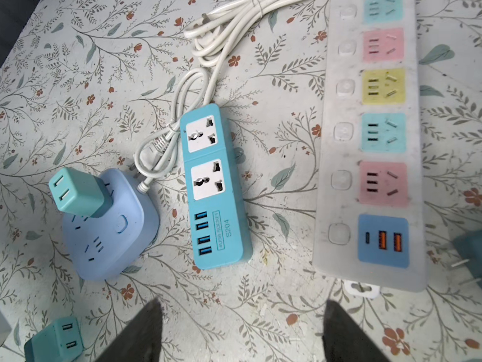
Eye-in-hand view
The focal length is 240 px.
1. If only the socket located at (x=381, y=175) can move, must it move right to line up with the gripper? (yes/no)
No.
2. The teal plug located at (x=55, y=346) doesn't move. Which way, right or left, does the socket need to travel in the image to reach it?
Left.
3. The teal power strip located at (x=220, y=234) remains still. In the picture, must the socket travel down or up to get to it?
Down.
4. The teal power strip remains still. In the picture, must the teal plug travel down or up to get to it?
Up.
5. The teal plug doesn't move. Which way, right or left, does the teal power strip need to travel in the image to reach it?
Left.
